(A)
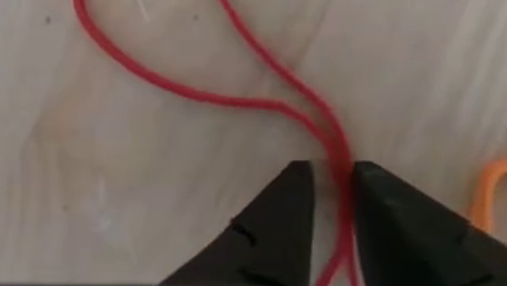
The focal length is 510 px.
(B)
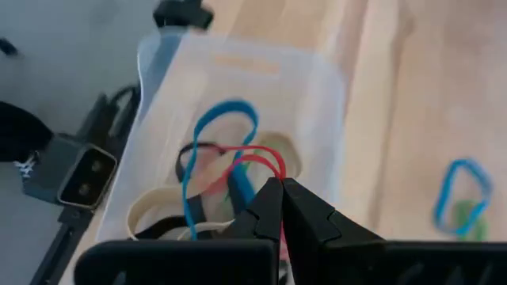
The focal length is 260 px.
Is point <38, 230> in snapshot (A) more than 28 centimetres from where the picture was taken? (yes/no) No.
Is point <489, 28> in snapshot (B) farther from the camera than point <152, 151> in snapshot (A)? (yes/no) Yes.
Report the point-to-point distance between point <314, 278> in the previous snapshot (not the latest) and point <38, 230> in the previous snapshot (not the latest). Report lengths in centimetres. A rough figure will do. Around 6 centimetres.
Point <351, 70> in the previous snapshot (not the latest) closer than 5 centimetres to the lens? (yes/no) No.
